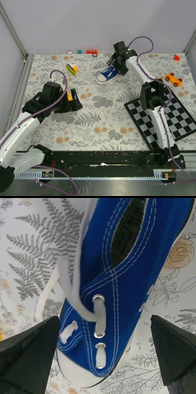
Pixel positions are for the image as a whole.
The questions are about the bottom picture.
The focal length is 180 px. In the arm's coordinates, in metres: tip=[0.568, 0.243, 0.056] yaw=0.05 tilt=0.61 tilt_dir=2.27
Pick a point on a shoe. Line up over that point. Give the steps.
Shoe: pixel (127, 275)
Where the gripper would land: (104, 319)
Offset right in the image ~ 0.020 m
Offset up in the image ~ 0.042 m
Image right, in the arm's axes = (cos(yaw), sin(yaw)) = (cos(0.05), sin(0.05)) = (0.999, 0.050)
Image up, in the arm's axes = (-sin(yaw), cos(yaw)) = (-0.050, 0.999)
Move = offset right * image right + offset up * image up = 0.020 * (0.999, 0.050) + 0.042 * (-0.050, 0.999) = (0.018, 0.043) m
Target = tip + move = (0.568, 0.243) + (0.018, 0.043) = (0.586, 0.286) m
Length of the move = sqrt(0.018**2 + 0.043**2) = 0.047 m
Lined up before the move (within 0.02 m)? 0.047 >= 0.02, so no
